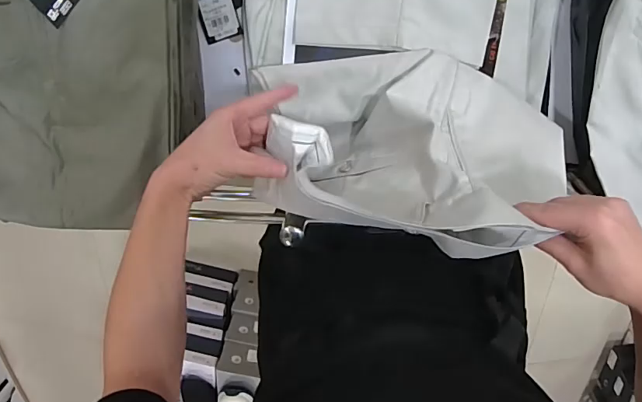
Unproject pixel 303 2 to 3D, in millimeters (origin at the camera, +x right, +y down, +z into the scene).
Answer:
(-22, -210, 477)

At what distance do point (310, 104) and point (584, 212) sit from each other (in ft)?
0.996

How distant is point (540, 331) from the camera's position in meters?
1.554

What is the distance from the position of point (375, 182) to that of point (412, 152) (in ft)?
0.142

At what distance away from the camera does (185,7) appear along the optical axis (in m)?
0.460

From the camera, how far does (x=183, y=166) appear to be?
0.415 m

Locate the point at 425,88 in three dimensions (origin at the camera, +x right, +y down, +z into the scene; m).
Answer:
(0.105, -0.113, 0.466)

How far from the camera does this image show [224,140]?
422 mm

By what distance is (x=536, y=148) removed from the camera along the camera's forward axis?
0.458 meters

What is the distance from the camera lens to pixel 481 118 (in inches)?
18.31

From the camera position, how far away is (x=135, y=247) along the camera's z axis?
40.3 cm

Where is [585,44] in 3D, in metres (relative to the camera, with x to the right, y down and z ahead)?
(0.316, -0.188, 0.491)

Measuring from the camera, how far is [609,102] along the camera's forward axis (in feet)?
1.512

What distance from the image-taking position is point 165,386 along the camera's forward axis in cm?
37.9
